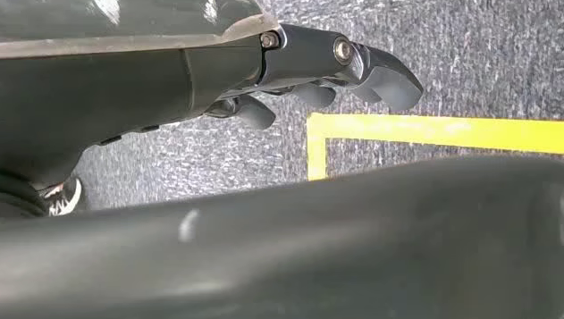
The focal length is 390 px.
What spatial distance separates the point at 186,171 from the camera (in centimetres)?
79.4

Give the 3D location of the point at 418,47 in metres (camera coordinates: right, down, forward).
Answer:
(0.179, -0.146, 0.495)

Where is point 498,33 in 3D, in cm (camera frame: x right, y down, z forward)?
(25.3, -14.8, 43.5)

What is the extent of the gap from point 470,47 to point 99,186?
923mm

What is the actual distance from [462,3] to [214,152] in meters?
0.474

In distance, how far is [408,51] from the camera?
50.3 centimetres

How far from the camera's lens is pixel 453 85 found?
476mm

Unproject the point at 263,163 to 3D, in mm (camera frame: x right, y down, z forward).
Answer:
(-30, 8, 664)

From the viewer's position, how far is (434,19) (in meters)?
0.477

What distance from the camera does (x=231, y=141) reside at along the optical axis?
70.3cm

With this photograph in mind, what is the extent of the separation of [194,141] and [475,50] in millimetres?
516

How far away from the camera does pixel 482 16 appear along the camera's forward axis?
44.3 centimetres

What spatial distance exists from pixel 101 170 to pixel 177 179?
0.995ft

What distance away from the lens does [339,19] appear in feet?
1.829

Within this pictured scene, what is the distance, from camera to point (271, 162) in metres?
0.653

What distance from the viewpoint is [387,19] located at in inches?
20.25

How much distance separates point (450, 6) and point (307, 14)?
21.1 centimetres

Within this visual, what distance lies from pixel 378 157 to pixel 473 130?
13.5 centimetres
